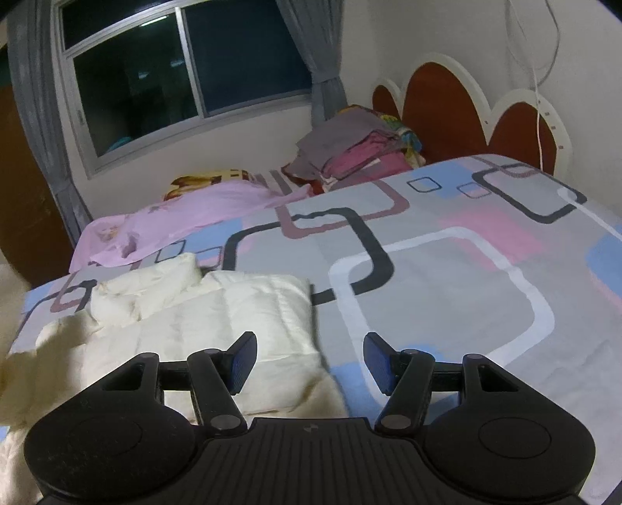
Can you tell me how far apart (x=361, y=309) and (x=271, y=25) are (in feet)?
6.586

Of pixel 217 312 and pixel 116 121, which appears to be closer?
pixel 217 312

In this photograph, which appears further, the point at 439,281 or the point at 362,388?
the point at 439,281

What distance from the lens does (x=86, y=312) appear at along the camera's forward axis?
15.12 inches

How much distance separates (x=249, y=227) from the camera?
1.908ft

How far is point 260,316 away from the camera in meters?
0.329

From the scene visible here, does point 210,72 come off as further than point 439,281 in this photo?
Yes

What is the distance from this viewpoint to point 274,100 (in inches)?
67.36

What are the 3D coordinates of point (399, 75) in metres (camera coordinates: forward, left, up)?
(1.448, -0.539, 1.209)

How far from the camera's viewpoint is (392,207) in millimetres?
547

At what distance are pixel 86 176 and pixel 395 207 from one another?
2067mm

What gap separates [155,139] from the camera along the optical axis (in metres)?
1.611

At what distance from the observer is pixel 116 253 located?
0.590m

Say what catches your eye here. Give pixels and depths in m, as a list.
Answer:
- cream-white padded garment [218,318]: 0.337 m
- pink cloth [186,217]: 0.779 m
- bed [446,280]: 0.361 m

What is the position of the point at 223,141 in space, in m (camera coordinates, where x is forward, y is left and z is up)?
(1.738, 0.588, 0.855)

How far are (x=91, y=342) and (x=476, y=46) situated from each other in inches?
61.80

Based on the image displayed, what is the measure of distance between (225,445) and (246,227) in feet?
1.840

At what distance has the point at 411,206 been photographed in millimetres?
535
